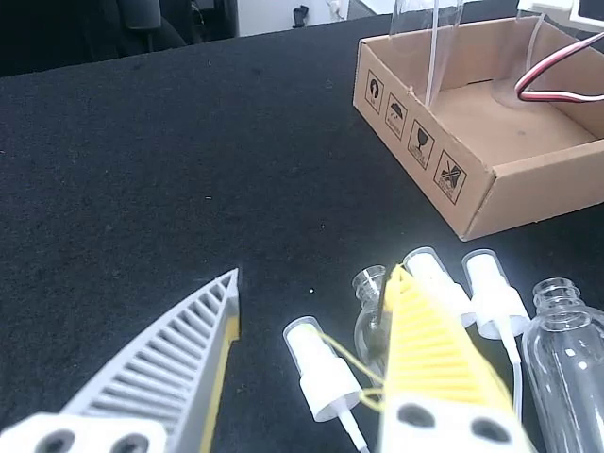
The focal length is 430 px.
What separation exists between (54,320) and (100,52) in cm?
53.2

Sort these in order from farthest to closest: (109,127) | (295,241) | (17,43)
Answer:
(17,43)
(109,127)
(295,241)

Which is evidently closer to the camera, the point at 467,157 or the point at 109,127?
the point at 467,157

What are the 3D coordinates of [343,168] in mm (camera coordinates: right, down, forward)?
(36, -35, 290)

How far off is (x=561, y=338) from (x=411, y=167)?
0.408 feet

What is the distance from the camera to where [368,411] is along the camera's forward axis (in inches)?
7.22

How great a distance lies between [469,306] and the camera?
207mm

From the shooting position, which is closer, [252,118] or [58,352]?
[58,352]

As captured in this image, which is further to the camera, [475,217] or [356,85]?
[356,85]

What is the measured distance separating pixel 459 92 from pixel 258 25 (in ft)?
4.633

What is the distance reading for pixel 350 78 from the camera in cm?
36.7

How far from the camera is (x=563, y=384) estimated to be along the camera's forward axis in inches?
7.01

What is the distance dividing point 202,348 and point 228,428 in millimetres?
97

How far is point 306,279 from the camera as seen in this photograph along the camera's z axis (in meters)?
0.229

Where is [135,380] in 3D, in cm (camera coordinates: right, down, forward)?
(-3.2, 3.4, 9.0)

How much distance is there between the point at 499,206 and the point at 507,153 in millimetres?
91

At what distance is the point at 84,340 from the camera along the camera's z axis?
0.683 ft

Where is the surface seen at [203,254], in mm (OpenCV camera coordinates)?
(-49, 19, 241)

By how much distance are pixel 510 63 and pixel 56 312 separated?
1.202 ft

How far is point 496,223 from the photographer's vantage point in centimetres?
23.5

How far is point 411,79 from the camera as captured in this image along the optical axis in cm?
30.2

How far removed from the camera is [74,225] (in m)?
0.259

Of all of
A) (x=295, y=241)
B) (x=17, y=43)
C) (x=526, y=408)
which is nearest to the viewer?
(x=526, y=408)
